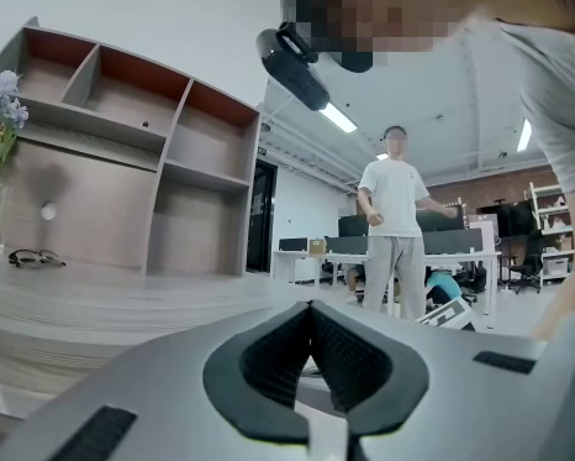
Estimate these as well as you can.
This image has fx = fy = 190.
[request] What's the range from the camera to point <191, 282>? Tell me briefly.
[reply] The estimated depth of point <191, 282> from the camera is 38 cm.
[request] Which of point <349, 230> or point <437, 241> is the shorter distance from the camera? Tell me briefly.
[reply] The nearer to the camera, of point <349, 230> and point <437, 241>, is point <437, 241>.
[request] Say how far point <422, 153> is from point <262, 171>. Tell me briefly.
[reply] Point <262, 171> lies at a distance from point <422, 153> of about 354 cm.
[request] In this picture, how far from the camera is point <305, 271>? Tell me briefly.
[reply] Along the camera's viewing axis, point <305, 271> is 416 cm out.
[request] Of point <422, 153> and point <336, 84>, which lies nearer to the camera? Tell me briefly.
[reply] Looking at point <422, 153> and point <336, 84>, the camera sits closer to point <336, 84>.
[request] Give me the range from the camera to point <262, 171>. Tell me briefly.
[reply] The camera is separated from point <262, 171> by 410 cm.
